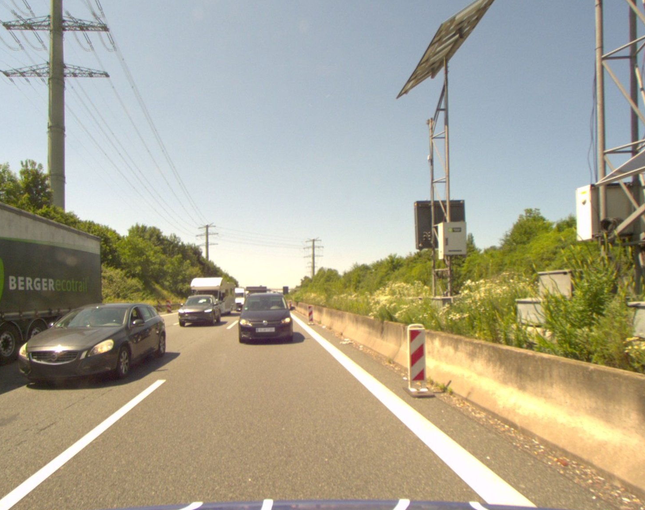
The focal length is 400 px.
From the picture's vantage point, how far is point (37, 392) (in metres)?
6.31

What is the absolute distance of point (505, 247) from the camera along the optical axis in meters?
55.3

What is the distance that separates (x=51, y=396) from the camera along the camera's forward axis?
20.4 feet

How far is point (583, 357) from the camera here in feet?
13.9

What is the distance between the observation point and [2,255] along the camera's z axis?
8.71 meters

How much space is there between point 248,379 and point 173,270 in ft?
234

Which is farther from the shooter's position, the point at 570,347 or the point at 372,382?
the point at 372,382

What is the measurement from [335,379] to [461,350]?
99.9 inches

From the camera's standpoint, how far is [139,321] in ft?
28.5

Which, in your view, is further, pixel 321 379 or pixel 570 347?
pixel 321 379

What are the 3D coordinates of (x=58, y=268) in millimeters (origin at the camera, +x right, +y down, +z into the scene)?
(-7944, 365, 11110)

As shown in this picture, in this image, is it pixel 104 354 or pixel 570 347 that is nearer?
pixel 570 347

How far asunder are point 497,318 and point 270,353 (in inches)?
264

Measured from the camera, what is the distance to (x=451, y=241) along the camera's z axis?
8.95 meters

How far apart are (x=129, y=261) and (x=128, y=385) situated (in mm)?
50902

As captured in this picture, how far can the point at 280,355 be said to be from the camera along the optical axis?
1072cm

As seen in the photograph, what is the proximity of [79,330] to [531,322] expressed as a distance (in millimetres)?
8786

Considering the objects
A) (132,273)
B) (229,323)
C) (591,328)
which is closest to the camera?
(591,328)

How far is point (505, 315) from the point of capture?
618 centimetres

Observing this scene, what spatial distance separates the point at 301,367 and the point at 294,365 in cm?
39

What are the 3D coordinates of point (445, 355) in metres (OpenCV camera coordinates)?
(1.86, 1.58, 6.45)

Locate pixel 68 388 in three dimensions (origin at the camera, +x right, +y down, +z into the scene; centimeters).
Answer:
(-433, 225, 612)

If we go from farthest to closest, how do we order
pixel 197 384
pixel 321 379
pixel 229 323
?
1. pixel 229 323
2. pixel 321 379
3. pixel 197 384
